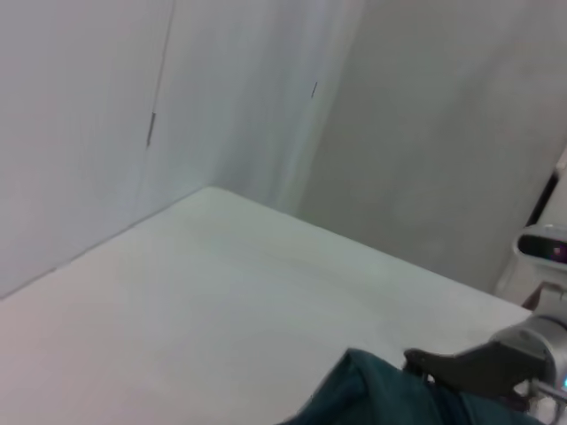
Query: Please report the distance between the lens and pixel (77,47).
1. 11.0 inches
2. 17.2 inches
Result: 2. 17.2 inches
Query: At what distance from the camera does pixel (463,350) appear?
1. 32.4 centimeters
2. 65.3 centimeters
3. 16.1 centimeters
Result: 2. 65.3 centimeters
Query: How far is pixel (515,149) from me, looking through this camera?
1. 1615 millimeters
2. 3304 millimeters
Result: 1. 1615 millimeters
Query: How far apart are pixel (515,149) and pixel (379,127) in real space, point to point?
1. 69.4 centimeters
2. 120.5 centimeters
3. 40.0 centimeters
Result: 3. 40.0 centimeters
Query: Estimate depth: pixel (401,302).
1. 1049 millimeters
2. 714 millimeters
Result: 2. 714 millimeters
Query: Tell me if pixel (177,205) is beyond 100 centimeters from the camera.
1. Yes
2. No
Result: 2. No
